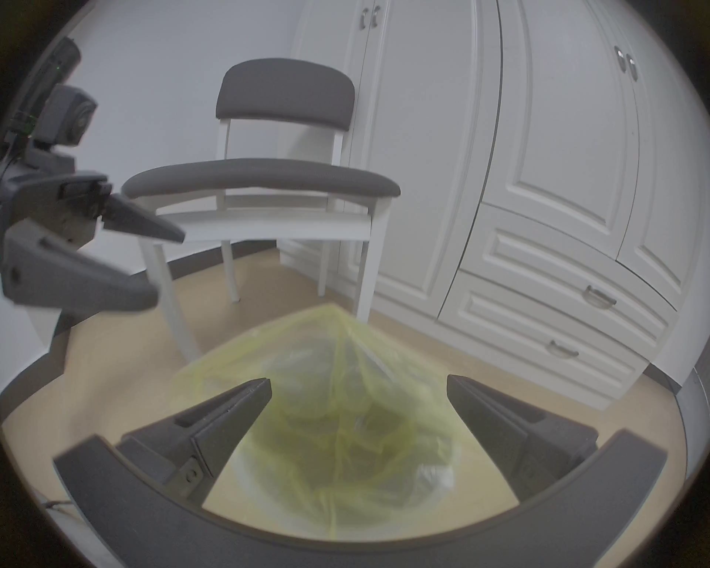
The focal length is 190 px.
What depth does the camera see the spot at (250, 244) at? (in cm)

I'd say 99.1 cm.

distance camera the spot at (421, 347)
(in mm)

Estimated at 572 mm.

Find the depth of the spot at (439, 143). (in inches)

15.4 in.

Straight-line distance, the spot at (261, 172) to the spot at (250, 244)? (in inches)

Roughly 37.8 in.

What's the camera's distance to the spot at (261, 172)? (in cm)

It's about 17.5 cm away.

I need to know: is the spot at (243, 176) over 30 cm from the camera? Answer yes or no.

No

